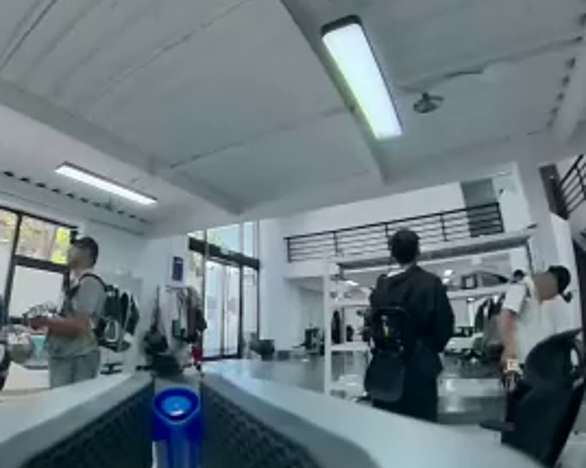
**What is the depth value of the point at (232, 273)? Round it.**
559 cm.

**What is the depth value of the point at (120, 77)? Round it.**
191 cm.

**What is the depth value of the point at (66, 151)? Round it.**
269 cm.

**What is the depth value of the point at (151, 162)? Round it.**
305 cm.

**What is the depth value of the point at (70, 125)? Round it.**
218 cm.

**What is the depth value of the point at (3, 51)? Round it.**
138 cm.

